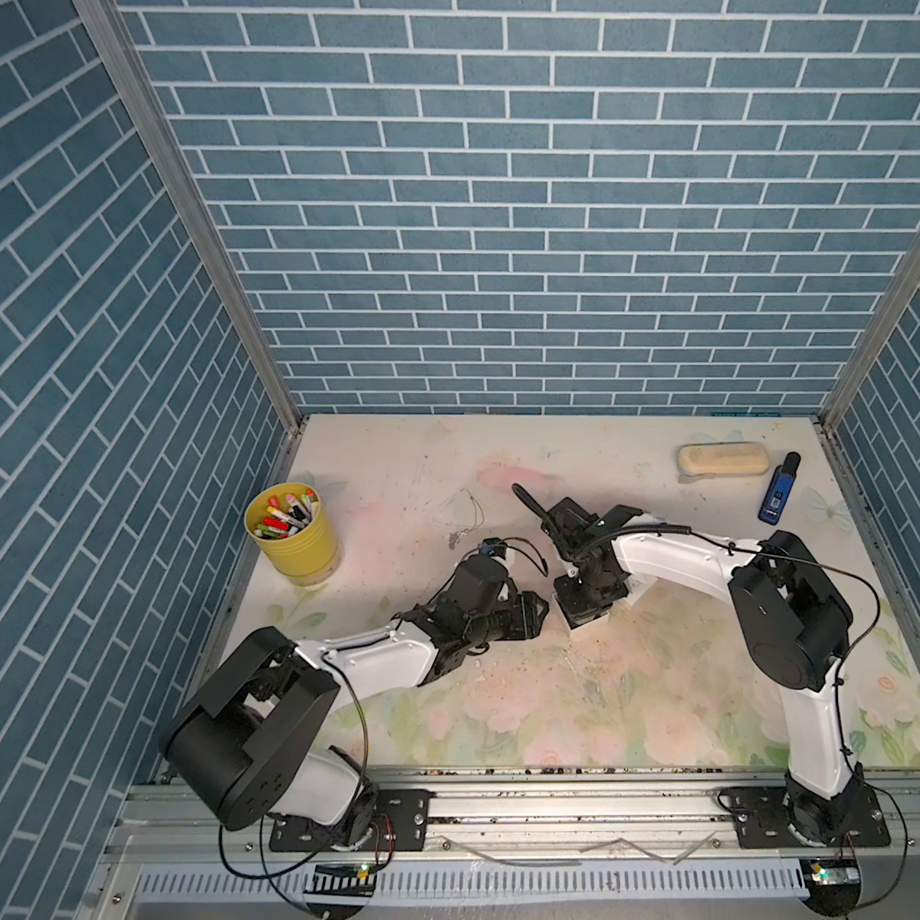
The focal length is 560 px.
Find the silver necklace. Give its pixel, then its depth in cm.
(453, 540), 103.6 cm
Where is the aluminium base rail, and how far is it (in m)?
(463, 826), 0.760 m
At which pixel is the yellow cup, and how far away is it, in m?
(310, 555), 0.895 m
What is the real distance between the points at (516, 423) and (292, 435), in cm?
50.2
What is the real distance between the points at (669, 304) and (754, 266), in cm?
15.8
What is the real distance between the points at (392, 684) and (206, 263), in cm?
78.9
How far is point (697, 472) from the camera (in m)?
1.105
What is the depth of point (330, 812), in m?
0.613
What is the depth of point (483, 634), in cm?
75.1
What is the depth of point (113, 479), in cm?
75.0
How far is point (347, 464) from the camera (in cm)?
115.9
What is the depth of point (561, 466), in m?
1.170
